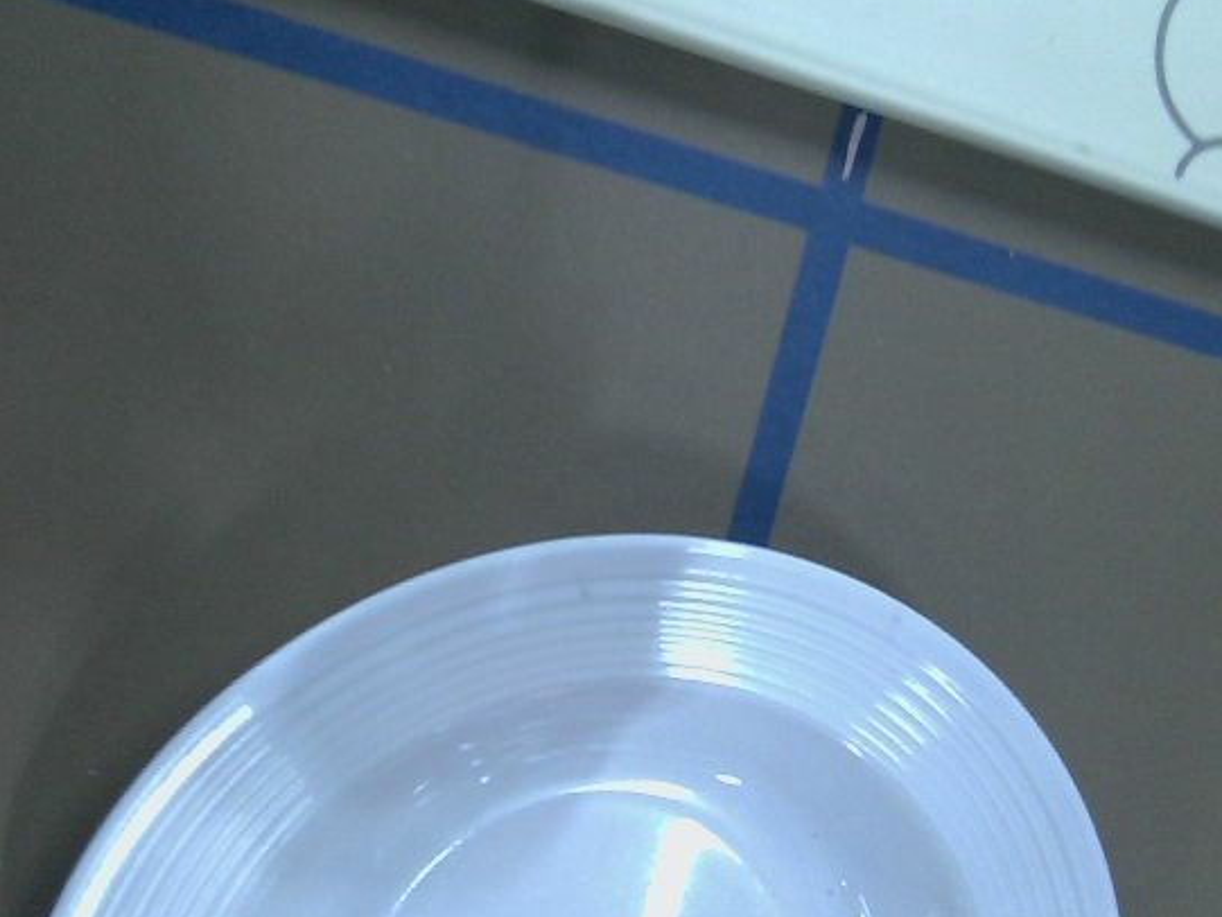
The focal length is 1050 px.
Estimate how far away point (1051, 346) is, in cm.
24.1
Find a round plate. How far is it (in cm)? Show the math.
Position in the image: (538, 744)
Endpoints: (123, 800), (1080, 800)
Span in the image = 1080 - 123 = 957 px
Real span: about 18.3 cm
Distance = focal length * real span / span in the image = 1050 * 18.3 / 957 = 20.1 cm
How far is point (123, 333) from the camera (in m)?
0.202
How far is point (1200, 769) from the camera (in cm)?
26.2
